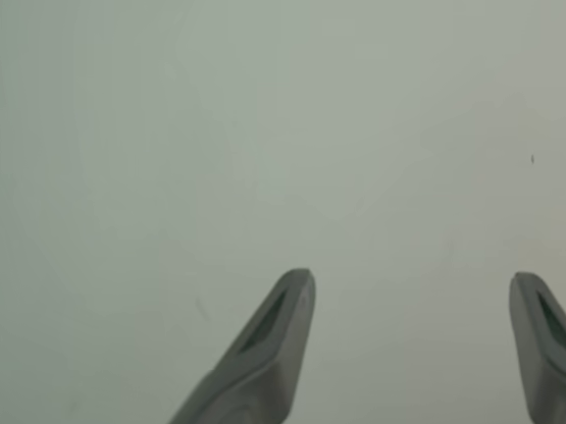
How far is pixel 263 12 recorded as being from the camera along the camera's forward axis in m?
0.610

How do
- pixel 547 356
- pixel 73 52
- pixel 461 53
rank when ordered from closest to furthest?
pixel 547 356 → pixel 461 53 → pixel 73 52

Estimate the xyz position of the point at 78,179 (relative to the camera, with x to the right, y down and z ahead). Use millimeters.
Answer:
(-260, -39, 731)

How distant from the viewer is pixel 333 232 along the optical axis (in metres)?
0.622

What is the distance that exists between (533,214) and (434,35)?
0.765 ft

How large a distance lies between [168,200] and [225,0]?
0.827 ft

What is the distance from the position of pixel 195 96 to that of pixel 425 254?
13.29 inches

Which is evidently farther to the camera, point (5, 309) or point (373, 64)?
point (5, 309)

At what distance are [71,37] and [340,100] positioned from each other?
1.123ft

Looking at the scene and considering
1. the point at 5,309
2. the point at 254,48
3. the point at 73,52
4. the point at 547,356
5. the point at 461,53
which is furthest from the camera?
the point at 5,309

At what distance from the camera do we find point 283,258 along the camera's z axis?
0.650 metres

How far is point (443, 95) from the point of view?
1.807 ft

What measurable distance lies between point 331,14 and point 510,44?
0.203 meters

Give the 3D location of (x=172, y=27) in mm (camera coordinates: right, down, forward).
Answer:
(-126, -217, 651)

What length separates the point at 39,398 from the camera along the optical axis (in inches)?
32.33

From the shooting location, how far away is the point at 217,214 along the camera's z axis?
2.202 feet

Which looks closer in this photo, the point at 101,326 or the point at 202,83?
the point at 202,83

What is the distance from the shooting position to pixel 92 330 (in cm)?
76.6

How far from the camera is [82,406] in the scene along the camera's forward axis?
31.40 inches

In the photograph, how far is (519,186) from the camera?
0.533 meters

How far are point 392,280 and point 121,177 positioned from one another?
36.9cm

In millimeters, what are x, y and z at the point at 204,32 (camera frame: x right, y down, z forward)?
(-89, -210, 639)

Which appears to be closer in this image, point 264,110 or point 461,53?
point 461,53
